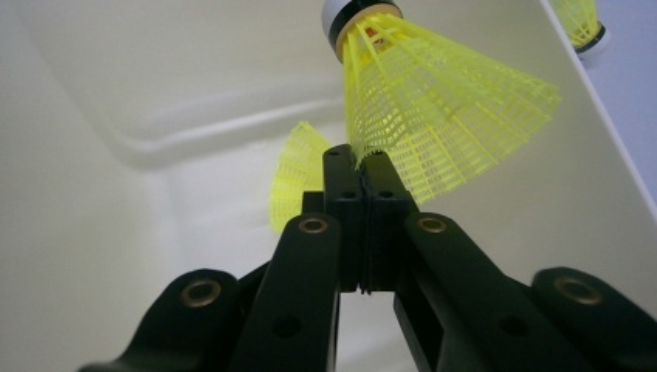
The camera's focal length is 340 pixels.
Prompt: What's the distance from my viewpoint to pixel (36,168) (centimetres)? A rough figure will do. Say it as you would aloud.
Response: twenty centimetres

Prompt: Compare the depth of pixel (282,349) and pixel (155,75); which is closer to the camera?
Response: pixel (282,349)

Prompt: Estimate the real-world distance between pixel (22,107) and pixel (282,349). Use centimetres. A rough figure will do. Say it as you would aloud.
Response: twenty-two centimetres

